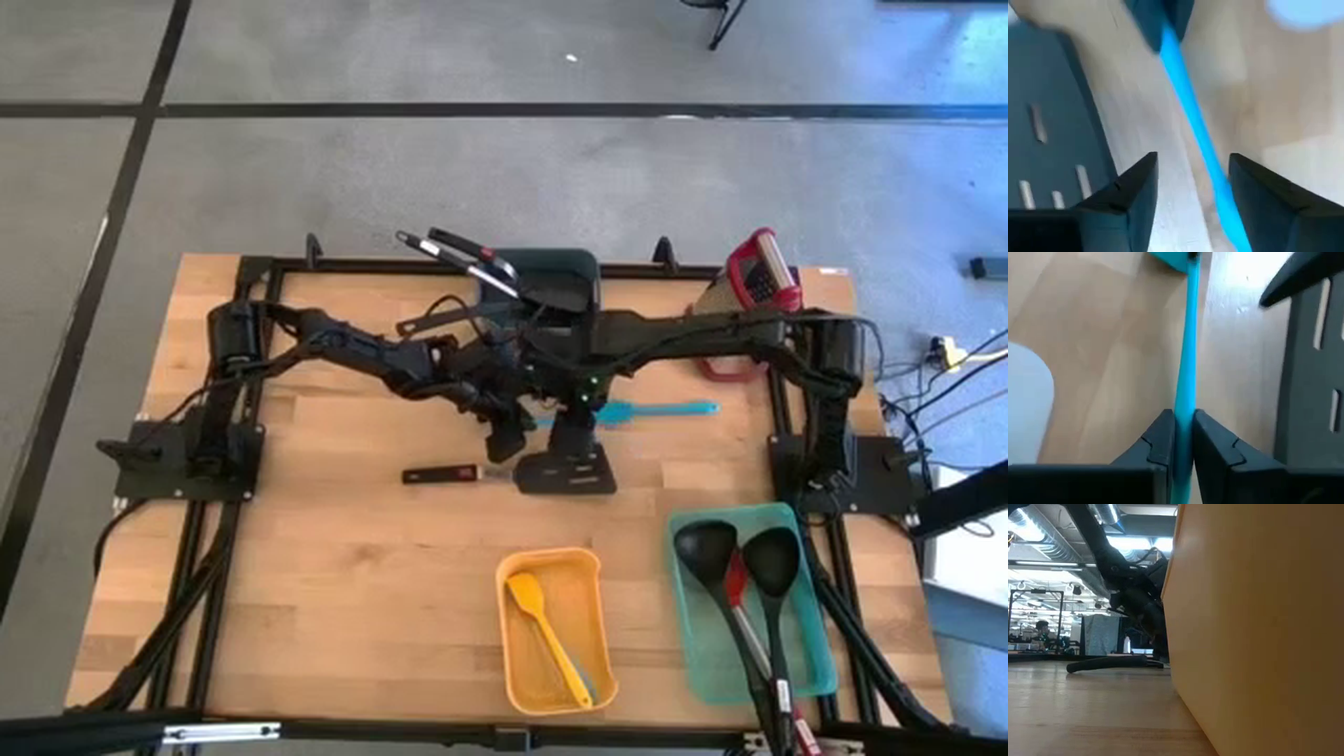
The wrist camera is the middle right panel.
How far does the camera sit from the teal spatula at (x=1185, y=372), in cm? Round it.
Around 9 cm.

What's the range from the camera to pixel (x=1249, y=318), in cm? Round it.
Somewhere near 15 cm.

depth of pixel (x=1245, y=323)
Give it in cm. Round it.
Maybe 14 cm.

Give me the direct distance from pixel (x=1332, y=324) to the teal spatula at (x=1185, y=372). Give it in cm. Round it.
About 9 cm, straight-line.

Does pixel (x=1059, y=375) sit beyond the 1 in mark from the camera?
Yes.

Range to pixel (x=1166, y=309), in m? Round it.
It's 0.12 m away.

